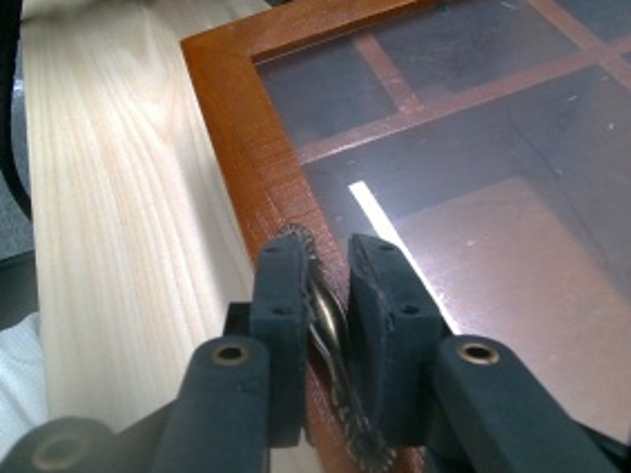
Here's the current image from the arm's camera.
Q: How far is pixel column 386, row 266 from me, looking through this camera?
(a) 5cm
(b) 9cm
A: (b)
Q: Give the range difference of pixel column 172, row 393 relative to the small metal latch near column 328, row 320.
(a) 4cm
(b) 14cm
(c) 7cm
(d) 2cm
A: (c)
Q: So how far away from us is pixel column 41, row 398 in this picture?
(a) 12cm
(b) 50cm
(c) 25cm
(d) 101cm
A: (c)
